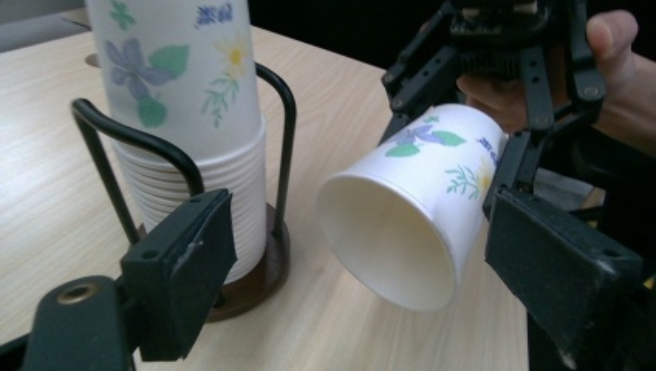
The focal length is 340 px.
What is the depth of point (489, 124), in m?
0.16
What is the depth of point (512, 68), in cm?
17.7
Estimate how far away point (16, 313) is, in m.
0.19
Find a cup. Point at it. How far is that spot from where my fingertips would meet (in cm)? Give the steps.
Where the fingertips would meet: at (356, 207), depth ≈ 11.4 cm
Cup: at (415, 229), depth ≈ 13.2 cm
Forward = object depth - fingertip depth = 13.2 - 11.4 = 1.8 cm
Right of the fingertips ≈ 2.5 cm
Down from the fingertips ≈ 1.0 cm
Distance = sqrt(forward^2 + right^2 + down^2) = sqrt(1.8^2 + 2.5^2 + 1.0^2) = 3.2 cm
